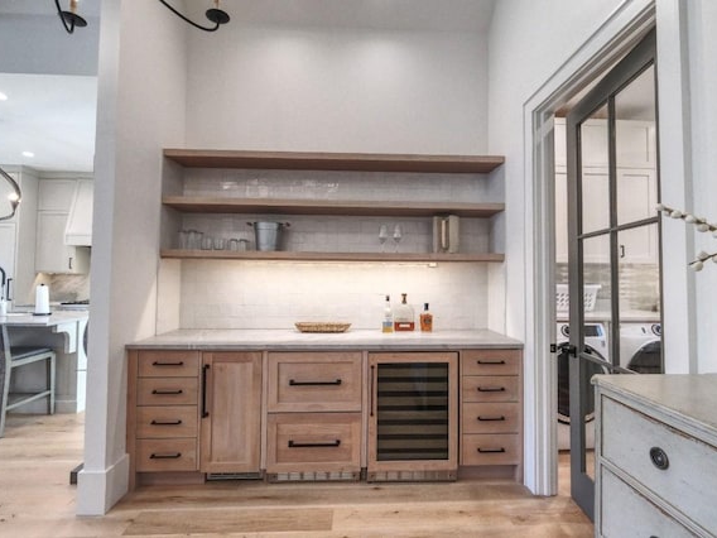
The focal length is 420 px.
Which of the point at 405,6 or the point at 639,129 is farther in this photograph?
the point at 405,6

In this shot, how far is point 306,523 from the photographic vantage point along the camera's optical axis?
2082mm

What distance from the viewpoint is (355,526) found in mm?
2054

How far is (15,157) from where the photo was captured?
5.75 metres

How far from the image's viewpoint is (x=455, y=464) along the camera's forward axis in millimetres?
2448

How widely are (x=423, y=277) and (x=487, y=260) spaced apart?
0.53 m

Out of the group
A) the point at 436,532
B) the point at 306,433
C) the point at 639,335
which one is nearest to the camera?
the point at 639,335

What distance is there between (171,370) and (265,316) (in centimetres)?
82

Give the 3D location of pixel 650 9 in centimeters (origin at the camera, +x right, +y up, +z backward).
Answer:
(107, 95, -150)

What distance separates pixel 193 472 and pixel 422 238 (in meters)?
2.15

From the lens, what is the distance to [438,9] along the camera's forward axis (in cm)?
309

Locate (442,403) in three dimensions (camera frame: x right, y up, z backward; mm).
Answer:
(503, -803, -2479)

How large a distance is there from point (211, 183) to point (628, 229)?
8.73ft

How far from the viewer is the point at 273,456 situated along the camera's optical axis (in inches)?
95.4

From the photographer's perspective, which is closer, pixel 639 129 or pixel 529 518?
pixel 639 129

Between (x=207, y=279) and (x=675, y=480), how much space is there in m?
2.88

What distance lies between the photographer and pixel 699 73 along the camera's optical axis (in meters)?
1.27

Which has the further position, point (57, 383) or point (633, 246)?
point (57, 383)

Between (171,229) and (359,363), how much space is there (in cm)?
161

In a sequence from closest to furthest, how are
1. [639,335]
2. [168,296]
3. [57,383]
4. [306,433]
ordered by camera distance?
1. [639,335]
2. [306,433]
3. [168,296]
4. [57,383]

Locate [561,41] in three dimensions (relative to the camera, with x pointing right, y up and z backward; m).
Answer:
(1.02, 1.14, -2.07)

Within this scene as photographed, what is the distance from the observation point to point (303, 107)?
3140 mm

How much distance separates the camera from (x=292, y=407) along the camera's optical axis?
8.01 ft
